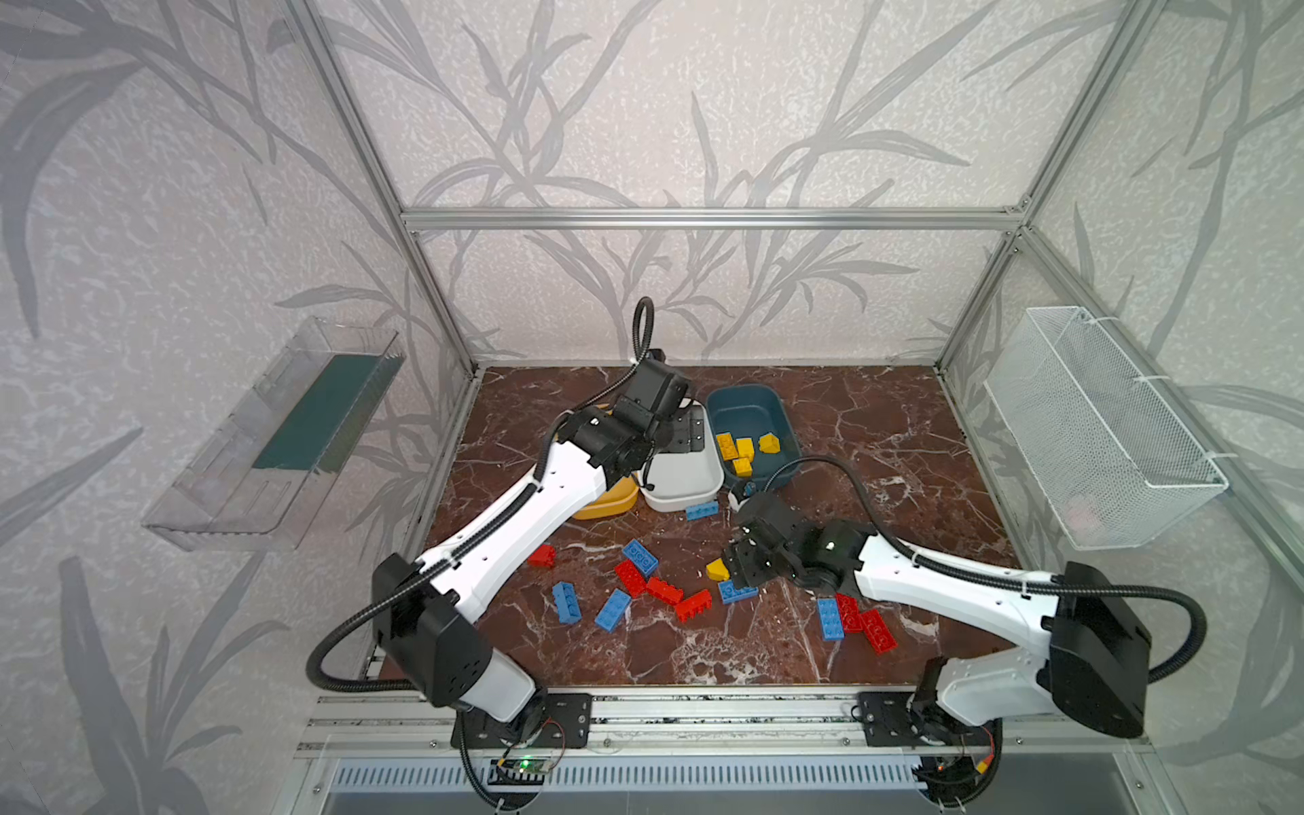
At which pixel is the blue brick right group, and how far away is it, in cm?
(830, 616), 83.9 cm
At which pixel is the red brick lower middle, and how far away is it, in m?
(693, 607), 0.839 m
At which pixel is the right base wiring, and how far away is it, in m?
(962, 776), 0.717 m
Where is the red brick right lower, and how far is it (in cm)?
(880, 637), 81.3 cm
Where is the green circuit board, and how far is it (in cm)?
(529, 770), 71.2 cm
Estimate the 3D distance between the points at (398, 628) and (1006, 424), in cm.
93.3
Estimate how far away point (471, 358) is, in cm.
124.2
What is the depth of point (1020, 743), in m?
0.731
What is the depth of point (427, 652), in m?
0.408
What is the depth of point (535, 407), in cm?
115.3
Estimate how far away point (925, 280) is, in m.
1.099
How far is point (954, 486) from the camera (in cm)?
101.6
